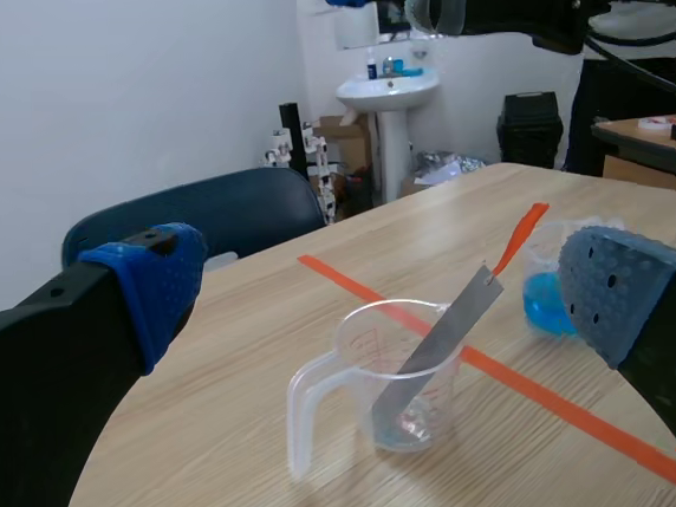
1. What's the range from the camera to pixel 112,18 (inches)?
Depth: 54.8 in.
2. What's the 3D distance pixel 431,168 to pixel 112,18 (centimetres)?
Best guess: 159.6 cm.
